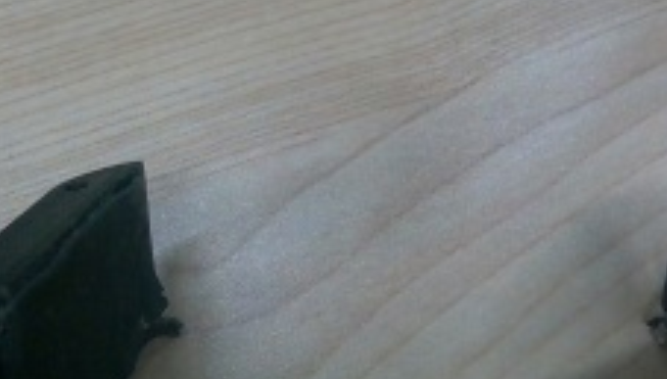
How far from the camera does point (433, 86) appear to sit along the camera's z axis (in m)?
0.135

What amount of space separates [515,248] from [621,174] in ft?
0.092

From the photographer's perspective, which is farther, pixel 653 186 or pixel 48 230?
pixel 653 186

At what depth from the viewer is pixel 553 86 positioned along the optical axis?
0.135 m

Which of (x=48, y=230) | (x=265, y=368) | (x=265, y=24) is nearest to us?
(x=48, y=230)

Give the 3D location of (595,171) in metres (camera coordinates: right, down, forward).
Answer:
(0.053, -0.004, 0.127)

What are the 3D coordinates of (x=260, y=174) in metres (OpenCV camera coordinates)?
(-0.014, -0.003, 0.127)

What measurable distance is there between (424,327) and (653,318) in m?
0.042

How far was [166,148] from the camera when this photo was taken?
0.424 ft

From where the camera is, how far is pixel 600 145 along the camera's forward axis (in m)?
0.130

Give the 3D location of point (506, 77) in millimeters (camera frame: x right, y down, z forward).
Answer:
(37, -24, 136)

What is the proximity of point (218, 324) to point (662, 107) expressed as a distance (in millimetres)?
101

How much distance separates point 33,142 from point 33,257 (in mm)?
69

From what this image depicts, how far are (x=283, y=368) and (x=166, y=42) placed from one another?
0.074 m

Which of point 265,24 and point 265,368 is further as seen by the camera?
point 265,24

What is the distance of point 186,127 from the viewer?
131 mm

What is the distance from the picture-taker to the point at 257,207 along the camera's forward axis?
0.124 m

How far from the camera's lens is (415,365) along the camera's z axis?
0.112 meters

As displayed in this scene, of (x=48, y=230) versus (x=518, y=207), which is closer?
(x=48, y=230)

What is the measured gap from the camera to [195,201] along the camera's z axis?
12.5cm

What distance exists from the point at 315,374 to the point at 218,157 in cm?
4.7

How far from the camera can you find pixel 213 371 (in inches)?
4.41

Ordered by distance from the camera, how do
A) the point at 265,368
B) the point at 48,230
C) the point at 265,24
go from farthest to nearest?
the point at 265,24, the point at 265,368, the point at 48,230
